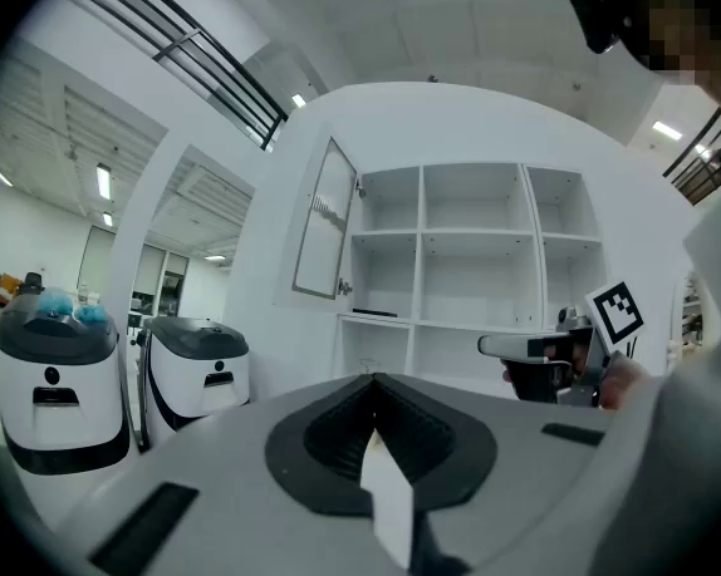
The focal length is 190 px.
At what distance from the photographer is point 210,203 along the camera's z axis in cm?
220.6

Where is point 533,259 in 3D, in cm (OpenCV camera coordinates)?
(56.0, -8.7, 47.9)

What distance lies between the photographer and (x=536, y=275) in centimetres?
45.7

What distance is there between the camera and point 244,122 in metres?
1.512

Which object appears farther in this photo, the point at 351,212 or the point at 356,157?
the point at 356,157

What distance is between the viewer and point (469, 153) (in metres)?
0.793

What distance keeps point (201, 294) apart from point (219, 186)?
4318mm

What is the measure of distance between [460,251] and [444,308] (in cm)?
25.2

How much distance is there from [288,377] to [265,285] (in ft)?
2.077

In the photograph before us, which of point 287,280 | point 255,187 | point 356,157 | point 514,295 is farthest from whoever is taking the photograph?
point 255,187

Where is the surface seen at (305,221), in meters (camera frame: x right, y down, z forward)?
(-0.157, -0.189, 0.513)

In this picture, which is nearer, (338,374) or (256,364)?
(338,374)

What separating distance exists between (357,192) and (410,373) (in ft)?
2.406

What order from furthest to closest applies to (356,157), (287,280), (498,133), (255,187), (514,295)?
(255,187)
(356,157)
(498,133)
(514,295)
(287,280)

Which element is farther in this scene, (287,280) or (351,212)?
(351,212)

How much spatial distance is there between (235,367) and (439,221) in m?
1.278

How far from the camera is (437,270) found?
814mm

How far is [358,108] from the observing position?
1257mm

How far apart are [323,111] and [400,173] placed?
5.392 feet

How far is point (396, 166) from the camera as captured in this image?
720 mm

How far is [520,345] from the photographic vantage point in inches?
6.48

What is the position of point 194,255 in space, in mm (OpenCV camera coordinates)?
(-4789, -873, 4437)

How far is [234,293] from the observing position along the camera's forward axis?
1.440 metres
